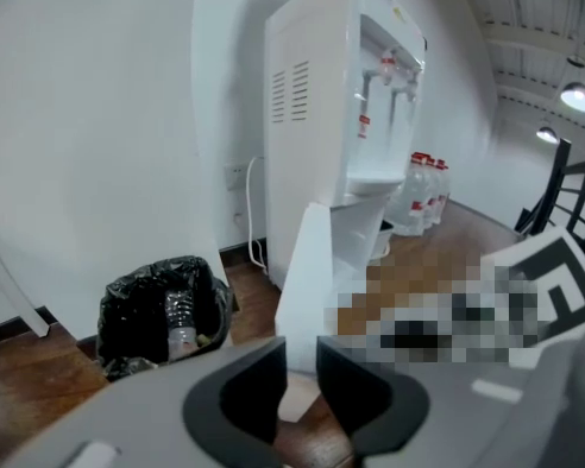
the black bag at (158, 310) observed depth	11.8 in
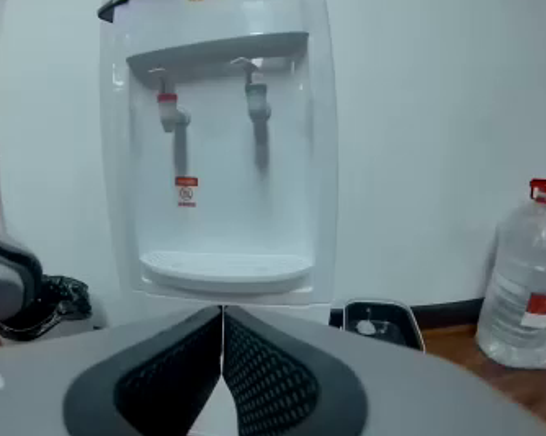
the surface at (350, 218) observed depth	27.1 in
